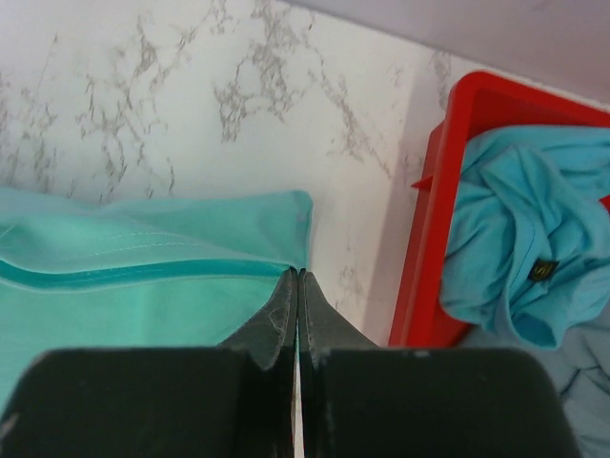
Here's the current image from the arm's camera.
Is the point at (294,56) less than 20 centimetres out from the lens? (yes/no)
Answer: No
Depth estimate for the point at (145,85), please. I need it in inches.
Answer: Its depth is about 11.9 inches.
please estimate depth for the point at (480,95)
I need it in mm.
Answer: I'd say 264 millimetres.
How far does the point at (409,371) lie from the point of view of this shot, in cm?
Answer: The camera is 3.2 centimetres from the point at (409,371).
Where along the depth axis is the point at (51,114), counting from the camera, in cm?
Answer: Depth: 28.9 centimetres.
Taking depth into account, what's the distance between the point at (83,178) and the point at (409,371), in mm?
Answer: Straight line: 317 millimetres.
